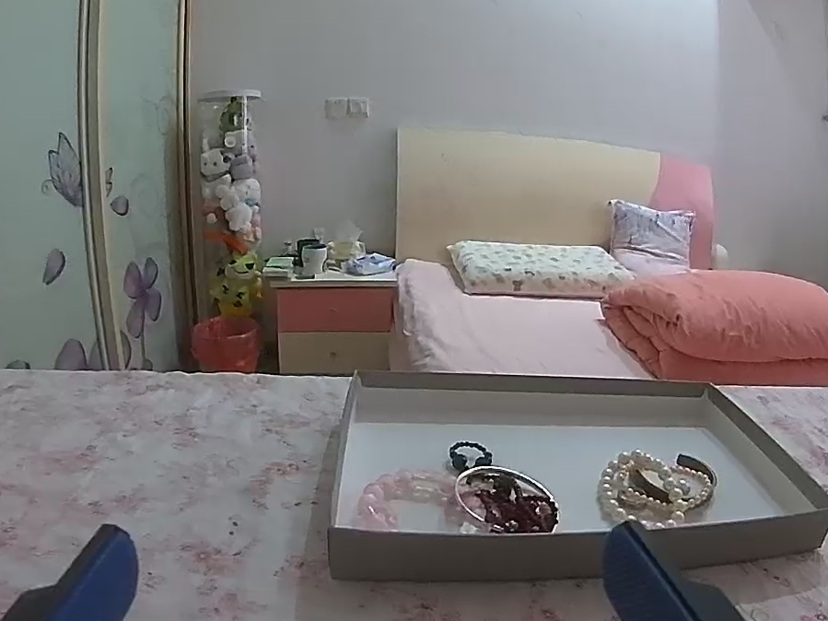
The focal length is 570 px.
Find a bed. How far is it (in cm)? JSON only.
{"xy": [559, 326], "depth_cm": 165.8}
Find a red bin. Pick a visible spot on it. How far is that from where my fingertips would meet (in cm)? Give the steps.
Where the fingertips would meet: at (371, 521), depth ≈ 13.1 cm
Red bin: at (225, 342), depth ≈ 202.2 cm
Forward = object depth − fingertip depth = 202.2 − 13.1 = 189.1 cm
Right of the fingertips ≈ -53.6 cm
Down from the fingertips ≈ -14.9 cm
Straight-line distance = √(forward² + right² + down²) = √(189.1² + (-53.6)² + (-14.9)²) = 197.1 cm
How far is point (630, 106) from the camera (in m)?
2.137
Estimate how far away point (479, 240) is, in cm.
228.5
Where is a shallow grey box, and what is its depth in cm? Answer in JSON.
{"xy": [467, 563], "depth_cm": 27.8}
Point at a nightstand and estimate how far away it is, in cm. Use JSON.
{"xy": [333, 322], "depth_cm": 212.2}
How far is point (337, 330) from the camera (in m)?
2.132
